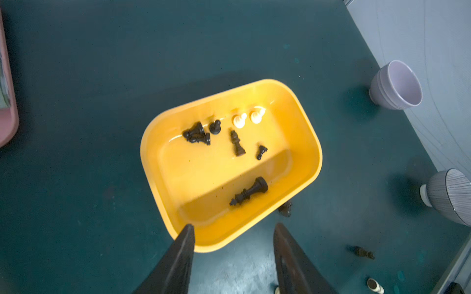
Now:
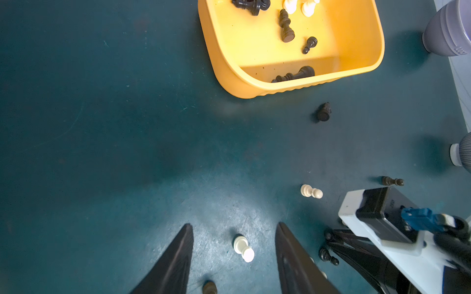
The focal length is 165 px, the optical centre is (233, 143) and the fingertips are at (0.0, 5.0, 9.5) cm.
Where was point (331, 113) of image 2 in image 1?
[291, 205]
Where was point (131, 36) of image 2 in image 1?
[100, 206]
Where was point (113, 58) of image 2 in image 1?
[86, 233]
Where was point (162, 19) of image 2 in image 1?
[127, 181]
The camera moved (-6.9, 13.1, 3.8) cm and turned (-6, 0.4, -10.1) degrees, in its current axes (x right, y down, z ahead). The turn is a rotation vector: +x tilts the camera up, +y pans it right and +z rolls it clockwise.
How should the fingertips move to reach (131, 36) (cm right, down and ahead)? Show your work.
Same point in image 1: (100, 206)
Lens distortion: small, but non-square pixels can throw off triangulation
Depth by eye: about 17.6 cm
Right of the camera: about -10.9 cm
Down from the camera: about -10.7 cm
From the fingertips = (right, down, depth) - fingertips = (-10.9, -10.7, 17.6) - (0.0, 5.0, 9.5) = (-10.9, -15.7, 8.1) cm
If I closed now, would that point be between the fingertips? no
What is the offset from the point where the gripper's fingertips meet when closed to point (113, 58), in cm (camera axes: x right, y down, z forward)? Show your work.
Same point in image 1: (86, 233)
Lens distortion: small, but non-square pixels can throw off triangulation
Depth by eye: about 16.9 cm
Right of the camera: about -12.3 cm
Down from the camera: about -8.2 cm
From the fingertips = (right, down, depth) - fingertips = (-12.3, -8.2, 16.9) - (0.0, 5.0, 9.5) = (-12.3, -13.2, 7.4) cm
If I closed now, would that point be between the fingertips? no
